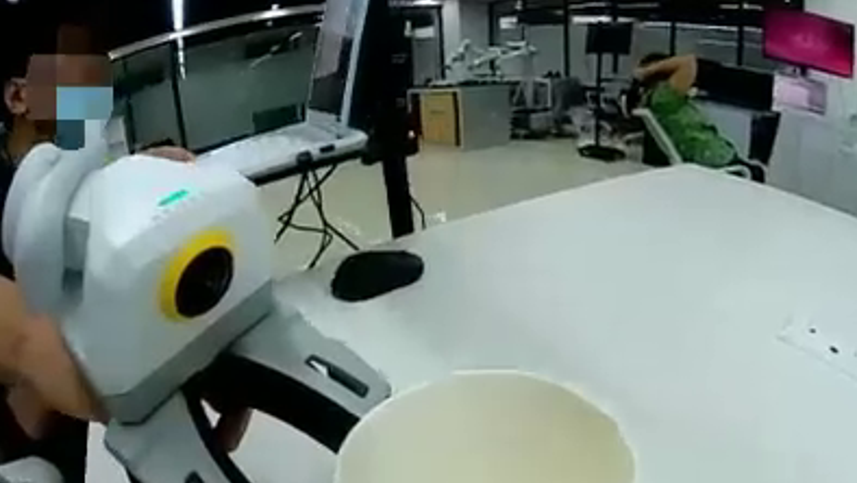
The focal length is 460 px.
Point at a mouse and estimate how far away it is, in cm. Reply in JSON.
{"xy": [375, 273], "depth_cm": 48.1}
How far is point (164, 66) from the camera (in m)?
4.351
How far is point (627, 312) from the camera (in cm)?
42.6
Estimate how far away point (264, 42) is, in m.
4.741
